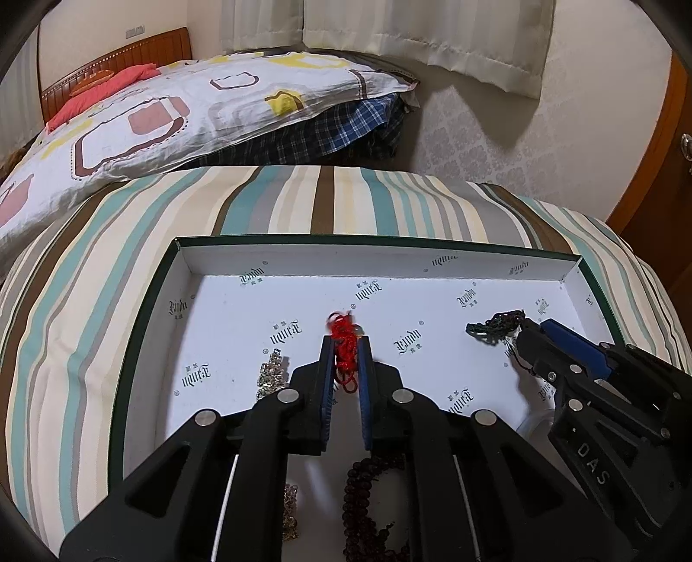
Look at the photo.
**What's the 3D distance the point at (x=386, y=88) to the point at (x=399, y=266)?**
69.2cm.

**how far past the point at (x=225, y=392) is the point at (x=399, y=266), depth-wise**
5.0cm.

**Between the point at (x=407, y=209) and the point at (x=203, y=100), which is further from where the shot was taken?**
The point at (x=203, y=100).

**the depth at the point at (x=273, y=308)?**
15.9cm.

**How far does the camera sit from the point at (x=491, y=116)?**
57.9cm.

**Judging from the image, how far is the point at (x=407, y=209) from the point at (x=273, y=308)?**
14.0cm.

